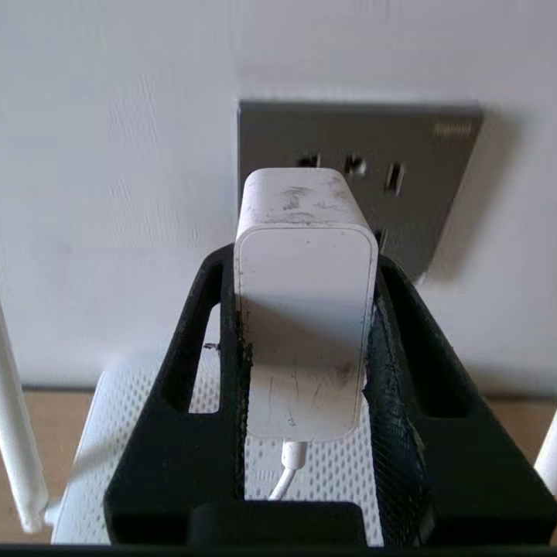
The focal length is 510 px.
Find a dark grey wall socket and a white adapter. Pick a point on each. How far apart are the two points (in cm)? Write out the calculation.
Dark grey wall socket: at (398, 145), depth ≈ 19.2 cm
White adapter: at (305, 240), depth ≈ 10.5 cm
Offset across the image ≈ 6.2 cm
Depth offset = 19.2 − 10.5 = 8.7 cm
Straight-line distance = √(offset across the image² + depth offset²) = √(6.2² + 8.7²) = 10.7 cm
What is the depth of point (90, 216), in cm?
23.0
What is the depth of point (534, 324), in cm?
28.2
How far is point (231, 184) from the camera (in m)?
0.22
